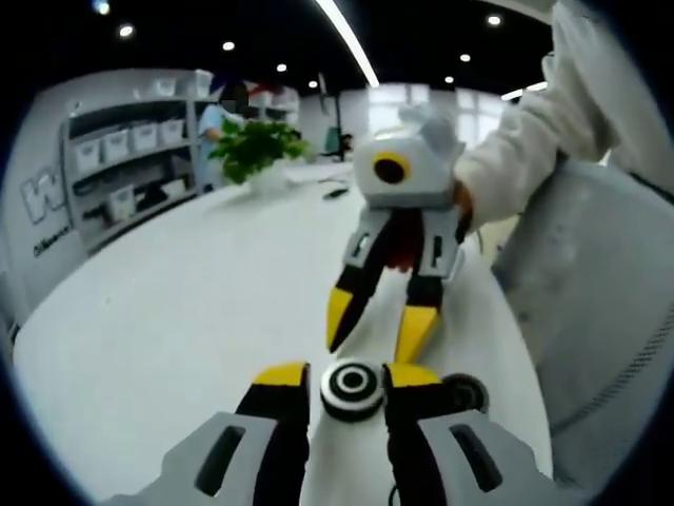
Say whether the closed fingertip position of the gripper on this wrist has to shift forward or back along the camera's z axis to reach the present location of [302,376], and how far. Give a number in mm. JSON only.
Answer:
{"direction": "back", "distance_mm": 24}

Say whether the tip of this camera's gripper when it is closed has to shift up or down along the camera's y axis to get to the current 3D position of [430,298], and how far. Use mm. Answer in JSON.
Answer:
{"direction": "up", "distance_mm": 34}

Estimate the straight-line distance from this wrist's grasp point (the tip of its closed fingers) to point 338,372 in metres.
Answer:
0.024

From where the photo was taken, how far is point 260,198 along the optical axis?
0.745 metres

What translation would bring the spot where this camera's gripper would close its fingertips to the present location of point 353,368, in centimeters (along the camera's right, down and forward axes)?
(0.4, 1.3, 2.0)

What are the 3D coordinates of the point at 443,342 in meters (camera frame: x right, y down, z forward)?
(0.088, 0.071, 0.170)

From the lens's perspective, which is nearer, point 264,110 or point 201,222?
point 201,222

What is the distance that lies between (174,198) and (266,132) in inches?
73.87

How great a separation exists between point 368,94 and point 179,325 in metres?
5.481

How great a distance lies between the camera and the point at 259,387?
80 mm

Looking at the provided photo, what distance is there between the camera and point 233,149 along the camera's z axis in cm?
61.2

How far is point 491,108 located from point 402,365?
575.9 cm

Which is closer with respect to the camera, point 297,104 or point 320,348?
point 320,348

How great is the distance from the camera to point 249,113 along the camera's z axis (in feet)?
9.278

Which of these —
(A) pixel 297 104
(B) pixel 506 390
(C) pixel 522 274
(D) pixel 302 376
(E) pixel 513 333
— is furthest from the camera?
(A) pixel 297 104

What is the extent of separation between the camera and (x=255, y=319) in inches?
8.27

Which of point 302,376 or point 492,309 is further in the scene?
point 492,309

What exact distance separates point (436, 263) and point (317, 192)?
65.0cm

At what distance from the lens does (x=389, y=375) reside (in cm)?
9.4

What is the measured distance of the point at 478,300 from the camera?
0.209 metres

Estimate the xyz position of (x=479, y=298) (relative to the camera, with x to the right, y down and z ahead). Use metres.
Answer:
(0.153, 0.043, 0.213)

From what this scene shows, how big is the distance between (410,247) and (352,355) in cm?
10.5

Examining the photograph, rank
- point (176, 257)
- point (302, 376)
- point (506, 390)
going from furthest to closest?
1. point (176, 257)
2. point (506, 390)
3. point (302, 376)

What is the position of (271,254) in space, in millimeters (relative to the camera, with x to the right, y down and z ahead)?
(-110, -9, 337)

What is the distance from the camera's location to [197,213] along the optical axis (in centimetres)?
68.8

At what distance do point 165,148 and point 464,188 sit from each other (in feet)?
7.685

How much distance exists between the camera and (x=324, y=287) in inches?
10.03
